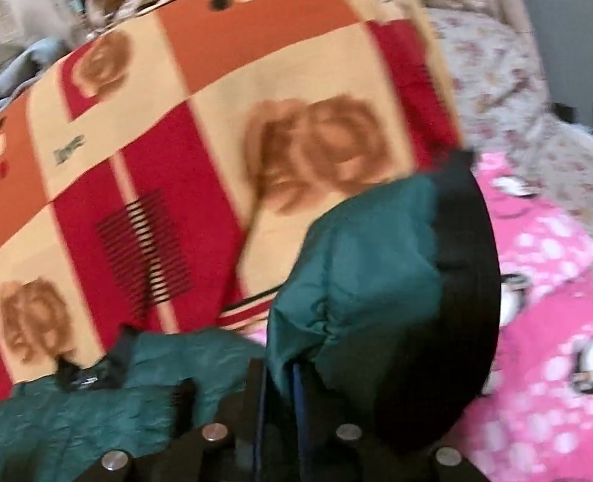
Judging from the image, how far is the quilted teal sleeve at (x=362, y=288) from the point at (x=282, y=36), in cm? Answer in JSON.
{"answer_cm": 38.7}
the depth at the quilted teal sleeve at (x=362, y=288), in cm? Answer in JSON.
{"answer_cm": 9.0}
how far is it the point at (x=210, y=64) to the point at (x=268, y=12)
Measure in cm. Answer in JSON.
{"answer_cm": 10.6}
Depth reading at the point at (x=210, y=64), in cm? Answer in JSON.
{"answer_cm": 36.2}
